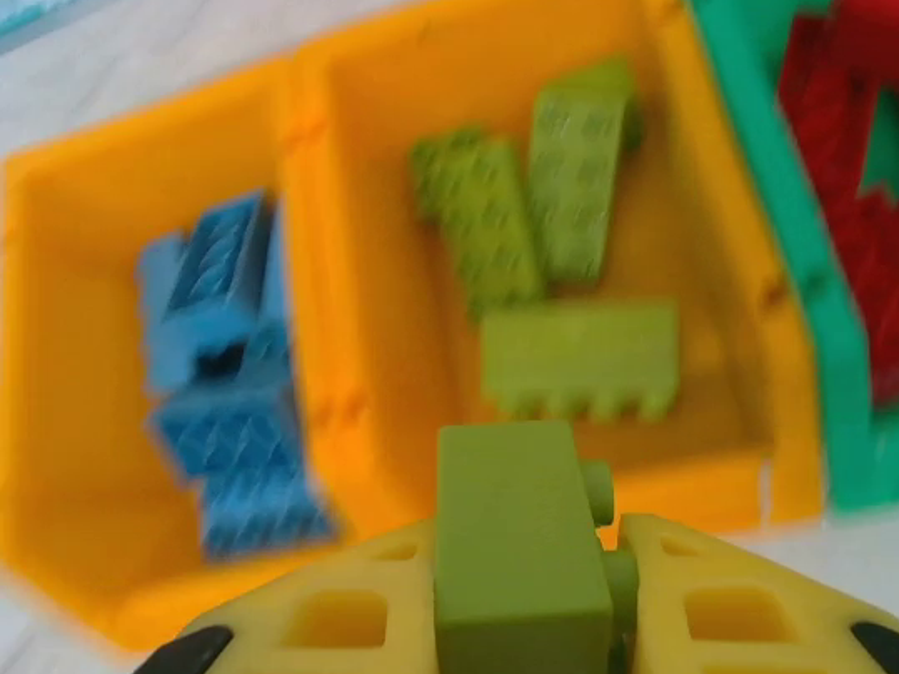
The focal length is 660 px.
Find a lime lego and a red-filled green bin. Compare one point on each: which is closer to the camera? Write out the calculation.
Lime lego: at (519, 548), depth ~ 7.2 cm
Red-filled green bin: at (834, 422), depth ~ 16.2 cm
Comparison: 7.2 < 16.2
Closer to the camera: lime lego
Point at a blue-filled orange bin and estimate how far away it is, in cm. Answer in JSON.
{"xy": [67, 239], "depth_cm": 24.1}
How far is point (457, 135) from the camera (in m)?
0.250
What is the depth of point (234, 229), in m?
0.256
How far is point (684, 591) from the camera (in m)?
0.069
